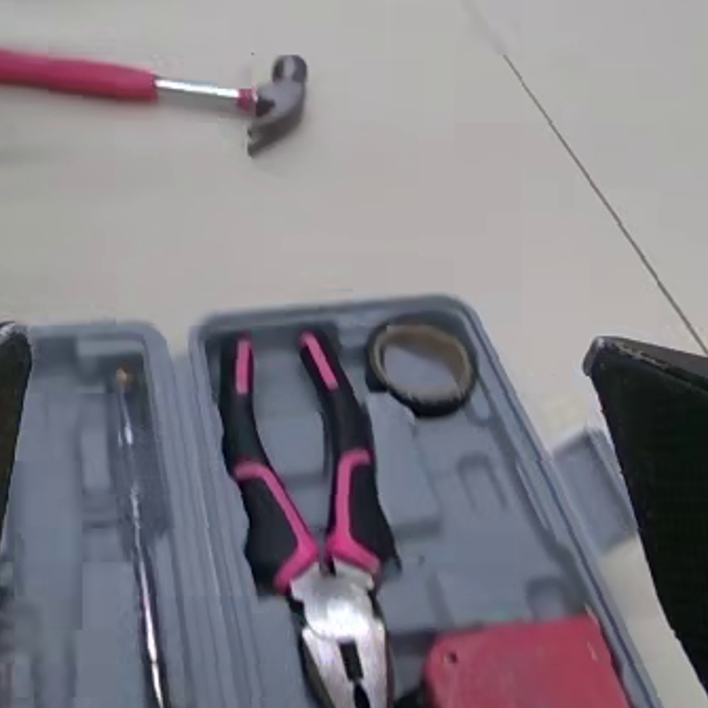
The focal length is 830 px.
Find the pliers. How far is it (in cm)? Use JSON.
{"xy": [328, 578], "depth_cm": 26.0}
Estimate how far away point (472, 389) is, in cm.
32.2
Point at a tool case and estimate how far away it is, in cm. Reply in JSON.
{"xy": [501, 525], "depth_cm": 28.6}
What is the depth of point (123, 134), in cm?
44.6
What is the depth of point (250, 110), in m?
0.457
